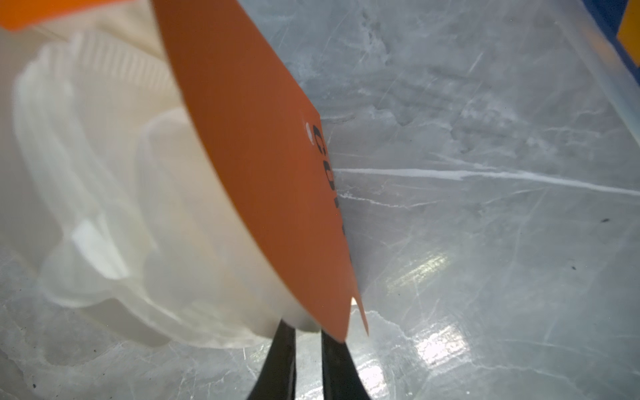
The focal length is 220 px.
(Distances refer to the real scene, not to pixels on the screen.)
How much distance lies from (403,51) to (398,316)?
0.165 metres

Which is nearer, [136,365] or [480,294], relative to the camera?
[480,294]

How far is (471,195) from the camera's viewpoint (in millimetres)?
143

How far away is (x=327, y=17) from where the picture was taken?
156 millimetres

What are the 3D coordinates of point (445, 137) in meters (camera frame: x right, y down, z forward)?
(0.086, -0.034, 0.145)

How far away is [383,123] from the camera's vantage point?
15.1 cm

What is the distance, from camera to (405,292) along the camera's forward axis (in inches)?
5.87

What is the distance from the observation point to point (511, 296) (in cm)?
14.0

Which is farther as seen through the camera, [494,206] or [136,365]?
[136,365]

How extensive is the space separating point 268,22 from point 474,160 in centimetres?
16.7

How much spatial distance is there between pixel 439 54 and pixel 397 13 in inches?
1.50

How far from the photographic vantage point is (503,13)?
0.139 m

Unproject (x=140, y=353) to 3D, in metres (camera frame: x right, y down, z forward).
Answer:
(-0.137, 0.120, 0.180)

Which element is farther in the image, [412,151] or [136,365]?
[136,365]

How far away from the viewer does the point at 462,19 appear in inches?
5.63

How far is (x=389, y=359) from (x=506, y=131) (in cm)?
15.7

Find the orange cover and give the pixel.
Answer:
(263, 173)

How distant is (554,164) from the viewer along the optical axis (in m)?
0.136
